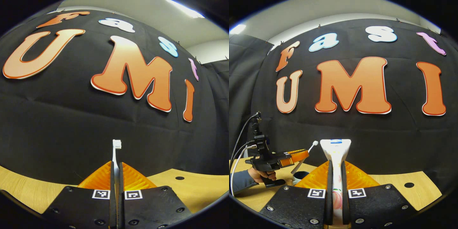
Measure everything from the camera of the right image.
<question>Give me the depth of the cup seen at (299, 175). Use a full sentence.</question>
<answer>The distance between the lens and the cup seen at (299, 175) is 316mm.</answer>
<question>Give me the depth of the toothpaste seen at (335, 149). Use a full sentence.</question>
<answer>The distance between the lens and the toothpaste seen at (335, 149) is 144mm.</answer>
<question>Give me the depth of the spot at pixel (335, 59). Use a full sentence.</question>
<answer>The distance between the lens and the spot at pixel (335, 59) is 475mm.</answer>
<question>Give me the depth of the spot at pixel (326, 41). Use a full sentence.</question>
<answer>The distance between the lens and the spot at pixel (326, 41) is 508mm.</answer>
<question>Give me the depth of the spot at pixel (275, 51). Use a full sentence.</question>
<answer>The distance between the lens and the spot at pixel (275, 51) is 699mm.</answer>
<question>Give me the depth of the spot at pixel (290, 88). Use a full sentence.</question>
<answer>The distance between the lens and the spot at pixel (290, 88) is 584mm.</answer>
